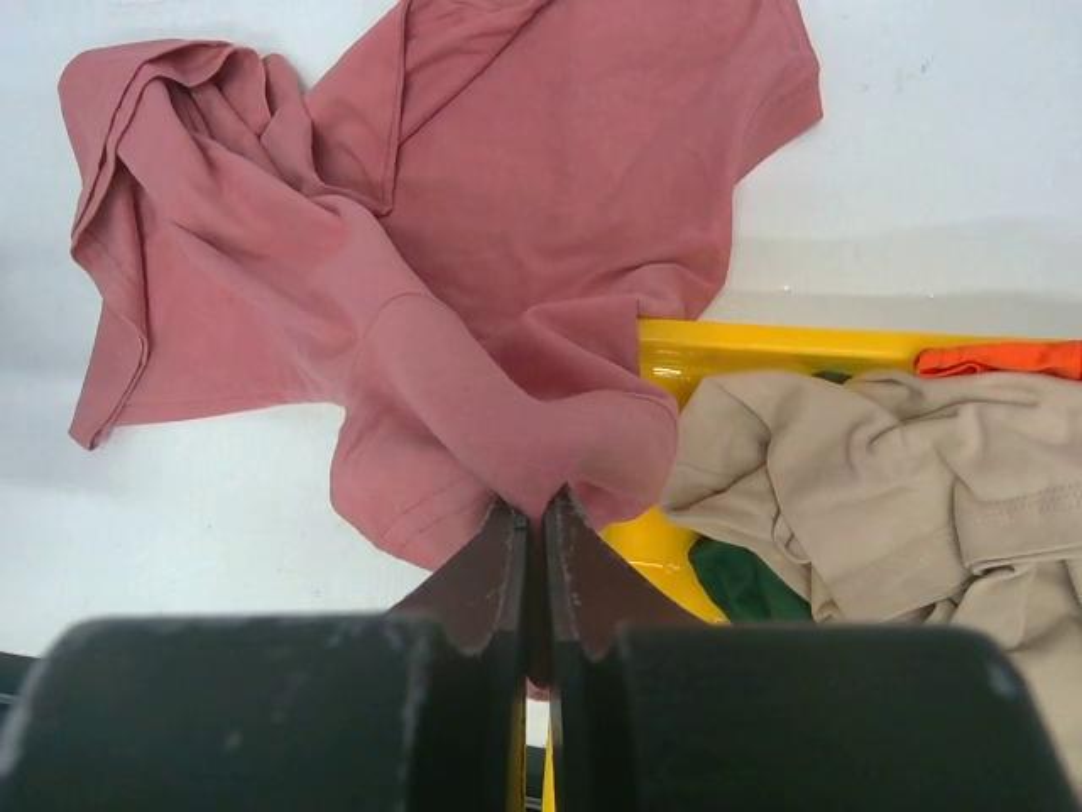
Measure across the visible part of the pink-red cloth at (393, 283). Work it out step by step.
Real span ≈ 37.6 cm
Opposite edges: (97, 283), (721, 283)
Apparent span = 721 − 97 = 624 px
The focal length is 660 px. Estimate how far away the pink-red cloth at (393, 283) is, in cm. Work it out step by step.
Depth = focal length × real span ÷ apparent span = 660 × 37.6 ÷ 624 = 39.8 cm
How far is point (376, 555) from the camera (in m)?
0.387
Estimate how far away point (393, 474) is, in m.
0.159
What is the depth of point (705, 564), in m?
0.331
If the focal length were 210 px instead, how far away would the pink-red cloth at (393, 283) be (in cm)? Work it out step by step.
Depth = focal length × real span ÷ apparent span = 210 × 37.6 ÷ 624 = 12.7 cm
